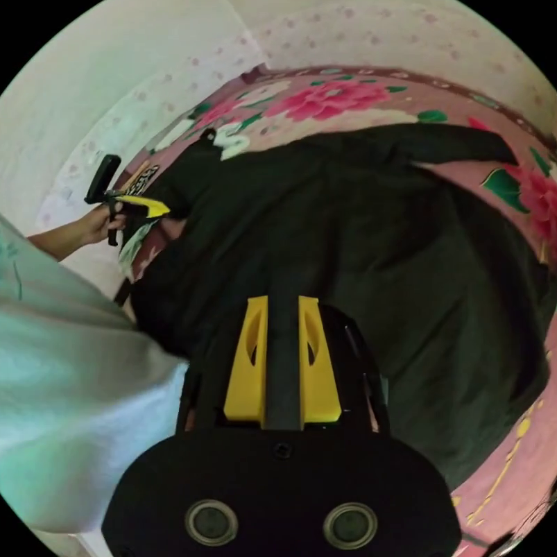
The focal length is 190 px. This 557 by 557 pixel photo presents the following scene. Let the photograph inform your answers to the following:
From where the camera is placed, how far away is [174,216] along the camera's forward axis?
55.3 centimetres

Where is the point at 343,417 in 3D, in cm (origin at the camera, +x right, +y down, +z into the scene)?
(2.3, 4.7, 5.4)

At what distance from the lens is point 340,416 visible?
2.14 inches

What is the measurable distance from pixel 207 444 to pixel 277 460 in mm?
21

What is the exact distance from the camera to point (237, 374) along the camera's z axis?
0.229 ft

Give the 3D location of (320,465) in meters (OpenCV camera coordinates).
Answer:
(0.011, 0.049, 0.036)

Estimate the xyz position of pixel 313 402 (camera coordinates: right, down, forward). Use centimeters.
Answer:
(1.3, 4.3, 5.9)

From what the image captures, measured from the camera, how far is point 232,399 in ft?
0.198

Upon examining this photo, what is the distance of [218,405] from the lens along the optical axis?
5.8 cm

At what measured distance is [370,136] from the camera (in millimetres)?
385

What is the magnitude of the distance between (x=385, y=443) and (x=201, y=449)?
54mm

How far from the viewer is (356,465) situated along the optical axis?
0.034 metres

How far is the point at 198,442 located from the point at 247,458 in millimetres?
16

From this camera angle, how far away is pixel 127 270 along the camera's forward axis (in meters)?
0.563

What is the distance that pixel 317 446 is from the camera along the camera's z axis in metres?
0.041

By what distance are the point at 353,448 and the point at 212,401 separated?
0.164 feet
